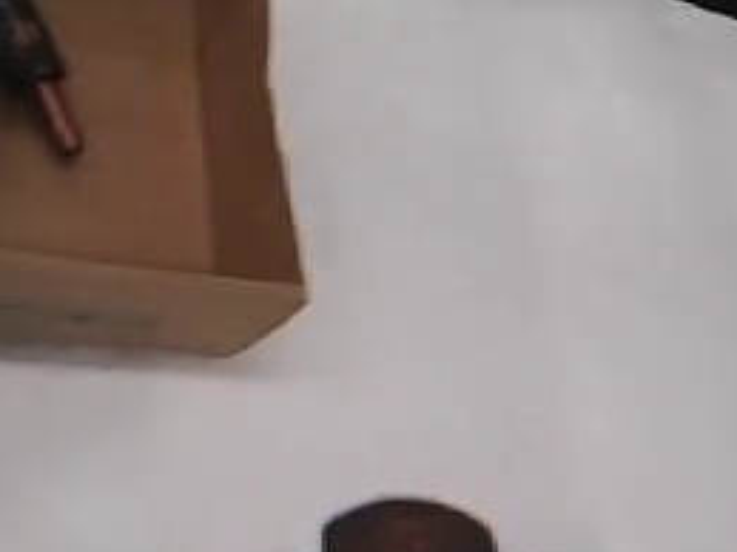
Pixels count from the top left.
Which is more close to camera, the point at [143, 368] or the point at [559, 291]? The point at [143, 368].
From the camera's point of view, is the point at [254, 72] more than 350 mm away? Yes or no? Yes.
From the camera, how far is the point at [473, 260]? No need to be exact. Around 525 mm.
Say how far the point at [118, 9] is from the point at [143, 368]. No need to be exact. Around 124 mm.
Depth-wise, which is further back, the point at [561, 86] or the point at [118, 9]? The point at [561, 86].
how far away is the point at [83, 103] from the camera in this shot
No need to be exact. Around 448 mm.
